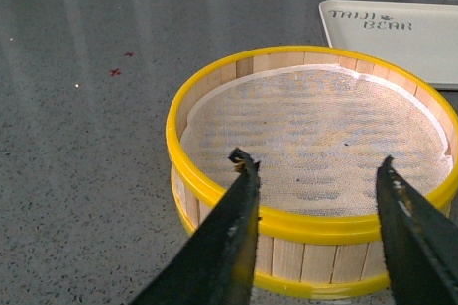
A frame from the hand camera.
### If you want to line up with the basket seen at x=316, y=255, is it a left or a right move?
right

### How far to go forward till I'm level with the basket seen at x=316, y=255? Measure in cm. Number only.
6.6

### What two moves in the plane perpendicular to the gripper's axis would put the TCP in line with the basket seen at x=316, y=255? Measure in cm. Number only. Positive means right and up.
(1.2, -11.5)

